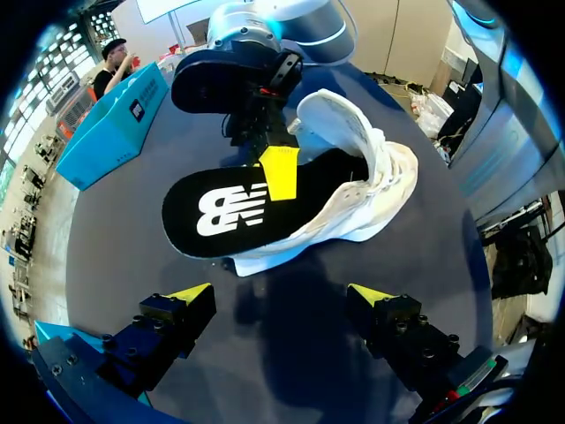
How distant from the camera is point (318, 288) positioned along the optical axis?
0.202 metres

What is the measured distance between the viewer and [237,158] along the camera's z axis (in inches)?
11.32

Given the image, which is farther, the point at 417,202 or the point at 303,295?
the point at 417,202

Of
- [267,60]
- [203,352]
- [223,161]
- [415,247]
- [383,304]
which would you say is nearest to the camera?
[383,304]

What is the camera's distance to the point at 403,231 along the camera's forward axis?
0.713ft

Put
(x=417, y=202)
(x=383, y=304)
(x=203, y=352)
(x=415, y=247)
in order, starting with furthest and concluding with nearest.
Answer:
(x=417, y=202) > (x=415, y=247) > (x=203, y=352) > (x=383, y=304)

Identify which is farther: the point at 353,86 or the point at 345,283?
the point at 353,86

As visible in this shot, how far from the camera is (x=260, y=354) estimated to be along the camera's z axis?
0.570 feet

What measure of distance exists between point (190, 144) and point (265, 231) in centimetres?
29.1

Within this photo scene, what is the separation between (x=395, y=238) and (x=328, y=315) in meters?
0.132

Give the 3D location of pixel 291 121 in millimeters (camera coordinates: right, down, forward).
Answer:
(20, -175, 315)

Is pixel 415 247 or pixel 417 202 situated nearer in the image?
pixel 415 247

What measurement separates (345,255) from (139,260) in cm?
30.6

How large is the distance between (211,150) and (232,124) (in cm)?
13.8

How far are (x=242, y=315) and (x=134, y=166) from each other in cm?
38.7

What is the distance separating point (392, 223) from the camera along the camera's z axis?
0.223 metres

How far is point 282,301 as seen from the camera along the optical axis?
19.9cm

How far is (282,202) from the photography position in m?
0.141

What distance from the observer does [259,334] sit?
0.184m

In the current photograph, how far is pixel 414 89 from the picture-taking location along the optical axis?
164.1 centimetres

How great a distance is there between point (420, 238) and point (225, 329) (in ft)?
0.937

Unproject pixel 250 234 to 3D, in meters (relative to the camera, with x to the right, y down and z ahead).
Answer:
(-0.021, 0.013, 0.127)

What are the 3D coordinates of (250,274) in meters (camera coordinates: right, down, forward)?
(-0.035, 0.067, 0.206)
